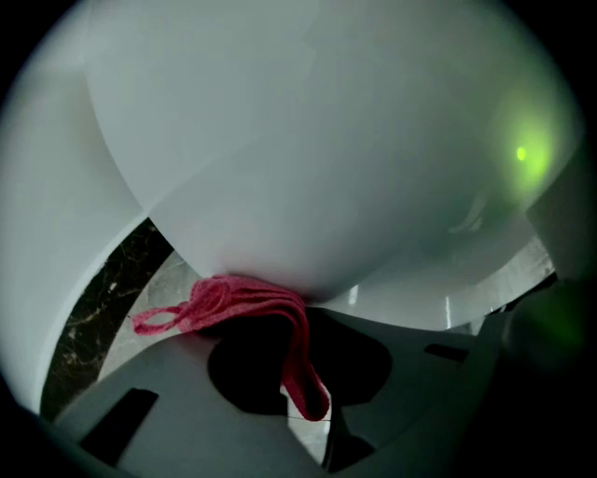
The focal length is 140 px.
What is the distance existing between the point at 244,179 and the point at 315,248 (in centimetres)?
6.7

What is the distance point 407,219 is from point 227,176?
109 millimetres

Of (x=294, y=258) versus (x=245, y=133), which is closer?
(x=245, y=133)

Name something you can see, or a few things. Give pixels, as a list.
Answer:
- curved toilet wall [307,140]
- red cloth [245,303]

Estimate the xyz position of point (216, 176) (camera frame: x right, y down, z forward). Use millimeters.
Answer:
(-48, -37, 74)

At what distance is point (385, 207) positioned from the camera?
69mm

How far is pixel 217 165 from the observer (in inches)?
2.77

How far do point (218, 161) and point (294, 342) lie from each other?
131 millimetres

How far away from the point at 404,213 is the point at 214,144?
11.5 cm

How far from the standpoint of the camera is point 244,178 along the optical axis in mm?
73

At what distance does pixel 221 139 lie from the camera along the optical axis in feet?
0.202

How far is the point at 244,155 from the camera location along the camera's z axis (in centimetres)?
6.6

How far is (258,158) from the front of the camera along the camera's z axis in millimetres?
66

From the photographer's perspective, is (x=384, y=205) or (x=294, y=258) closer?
(x=384, y=205)

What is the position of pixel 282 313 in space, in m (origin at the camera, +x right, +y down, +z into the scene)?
(-0.010, 0.053, 0.091)

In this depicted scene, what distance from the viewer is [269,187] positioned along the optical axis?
0.074m

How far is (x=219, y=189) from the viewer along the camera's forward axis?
0.079 meters
